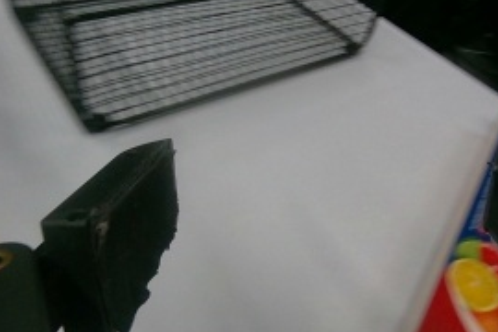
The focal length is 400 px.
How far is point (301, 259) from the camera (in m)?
0.270
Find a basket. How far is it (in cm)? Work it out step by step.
Position in the image: (185, 26)
Edges: (23, 27), (371, 27)
Size in pixels = 371 - 23 = 348 px
Actual size ≈ 39.3 cm
Depth = focal length × actual size / size in pixels = 400 × 39.3 / 348 = 45.2 cm
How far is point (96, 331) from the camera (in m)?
0.066
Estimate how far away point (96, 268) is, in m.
0.062
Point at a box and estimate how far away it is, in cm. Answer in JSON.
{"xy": [478, 292], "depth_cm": 21.5}
